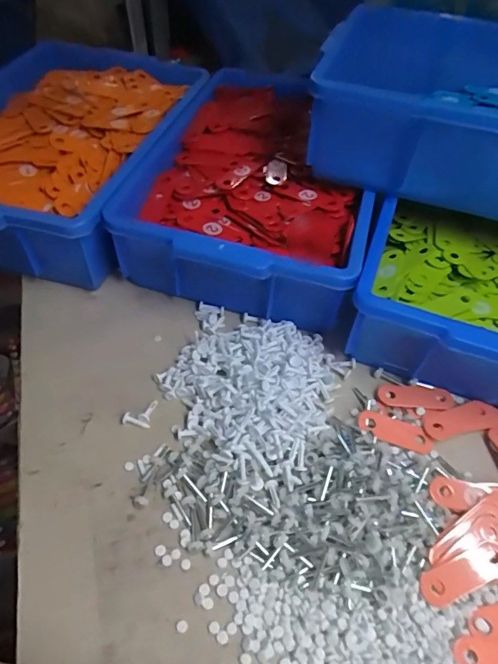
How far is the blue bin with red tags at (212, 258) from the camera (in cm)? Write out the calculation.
Edges: (104, 209), (360, 274)
Physical size: about 31.2 cm
Size in the image = sqrt((360 - 104)^2 + (274 - 209)^2) = 264 px
Focal length: about 450 px
Depth = focal length * physical size / size in the image = 450 * 31.2 / 264 = 53.2 cm
